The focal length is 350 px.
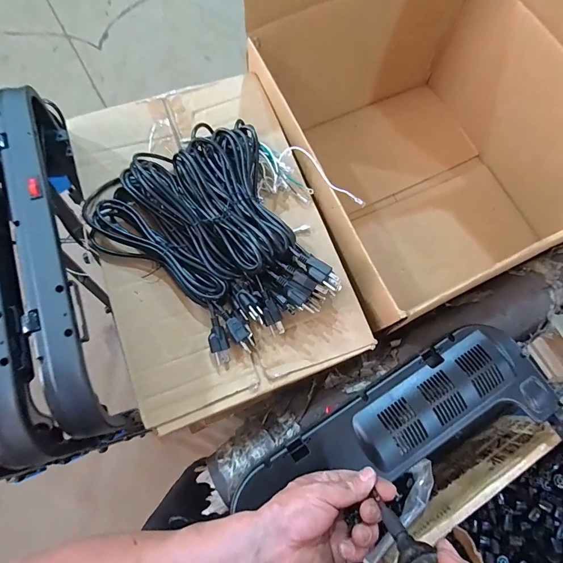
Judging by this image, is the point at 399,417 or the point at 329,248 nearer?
the point at 399,417

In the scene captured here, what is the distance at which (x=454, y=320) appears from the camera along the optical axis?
0.590 metres

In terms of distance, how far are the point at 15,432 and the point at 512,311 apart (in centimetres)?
70.2

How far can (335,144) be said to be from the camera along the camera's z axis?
0.919 metres

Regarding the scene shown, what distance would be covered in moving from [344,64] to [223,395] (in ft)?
2.506

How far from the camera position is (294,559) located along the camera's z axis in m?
0.341

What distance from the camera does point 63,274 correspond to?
1.254ft

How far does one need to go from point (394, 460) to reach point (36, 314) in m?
0.474

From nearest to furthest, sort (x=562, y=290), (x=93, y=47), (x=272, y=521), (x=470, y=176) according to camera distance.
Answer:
(x=272, y=521) < (x=562, y=290) < (x=470, y=176) < (x=93, y=47)

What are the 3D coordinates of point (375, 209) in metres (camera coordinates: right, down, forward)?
(0.227, -0.173, 0.838)

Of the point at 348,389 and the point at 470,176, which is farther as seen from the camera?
the point at 470,176

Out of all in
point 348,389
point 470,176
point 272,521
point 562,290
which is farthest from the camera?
point 470,176

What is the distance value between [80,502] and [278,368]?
1.279 m

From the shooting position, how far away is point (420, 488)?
1.737ft

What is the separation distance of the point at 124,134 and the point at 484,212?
2.661 feet

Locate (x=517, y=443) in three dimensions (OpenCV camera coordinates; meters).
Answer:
(0.382, 0.262, 0.565)

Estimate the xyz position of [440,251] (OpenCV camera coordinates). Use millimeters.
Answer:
(378, -72, 828)

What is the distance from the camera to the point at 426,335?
1.909 ft

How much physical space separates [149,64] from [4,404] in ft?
6.044

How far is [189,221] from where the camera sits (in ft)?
1.733

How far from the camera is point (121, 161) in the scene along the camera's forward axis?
60.1cm

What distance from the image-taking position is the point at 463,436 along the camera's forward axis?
0.691 meters

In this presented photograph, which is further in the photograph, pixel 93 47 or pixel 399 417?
pixel 93 47
